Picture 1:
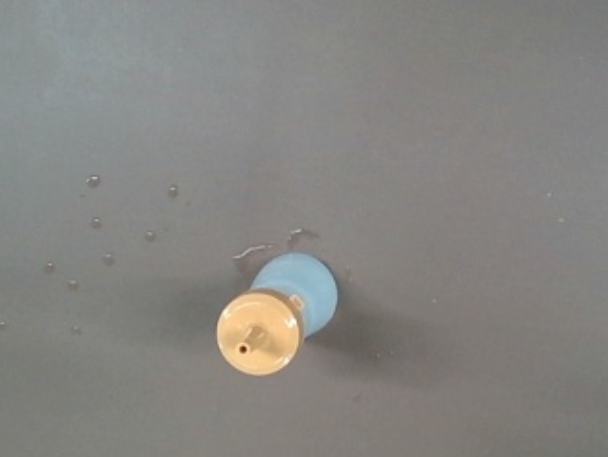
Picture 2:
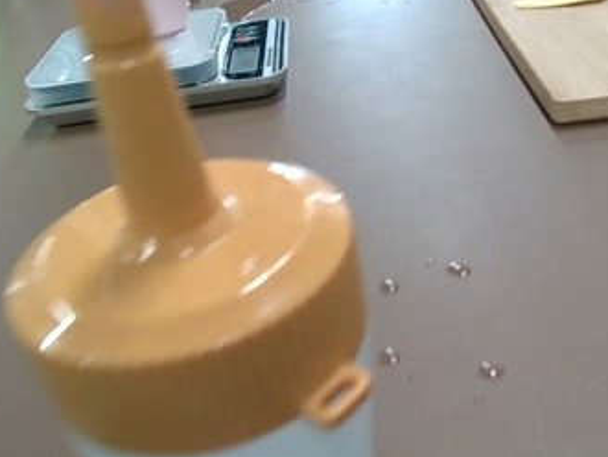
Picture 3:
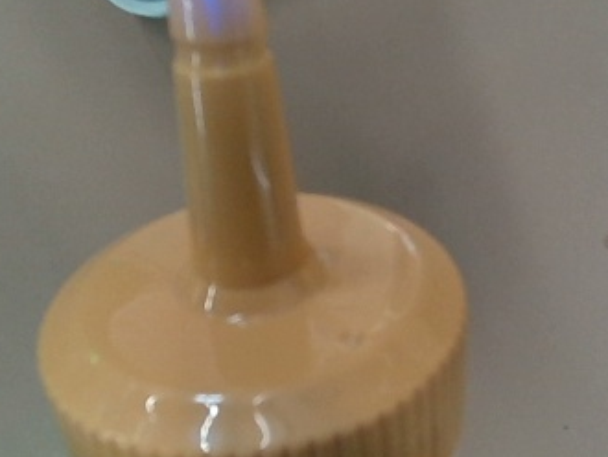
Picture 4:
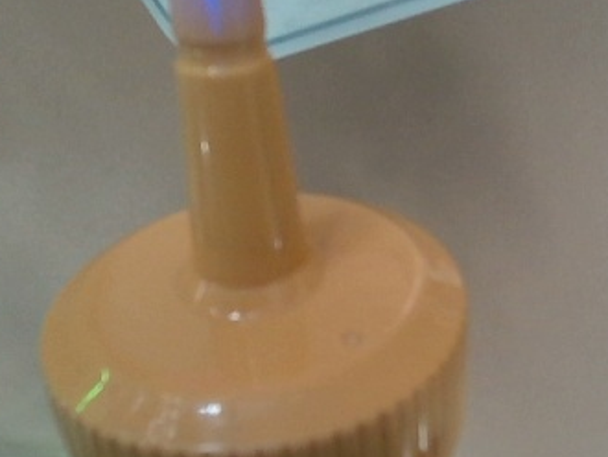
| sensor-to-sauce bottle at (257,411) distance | 8cm |
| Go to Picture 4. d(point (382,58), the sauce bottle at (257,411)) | 19cm |
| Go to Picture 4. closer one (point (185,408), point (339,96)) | point (185,408) |
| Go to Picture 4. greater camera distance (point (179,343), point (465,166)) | point (465,166) |
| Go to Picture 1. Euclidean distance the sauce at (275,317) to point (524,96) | 28cm |
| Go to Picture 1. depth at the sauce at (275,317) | 45cm |
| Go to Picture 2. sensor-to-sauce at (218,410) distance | 9cm |
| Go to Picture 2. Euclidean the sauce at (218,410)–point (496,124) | 41cm |
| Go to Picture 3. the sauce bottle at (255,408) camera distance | 11cm |
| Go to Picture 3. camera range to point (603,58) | 27cm |
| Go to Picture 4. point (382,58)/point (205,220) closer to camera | point (205,220) |
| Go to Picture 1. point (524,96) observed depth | 57cm |
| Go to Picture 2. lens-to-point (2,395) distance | 32cm |
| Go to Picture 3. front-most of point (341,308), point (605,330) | point (341,308) |
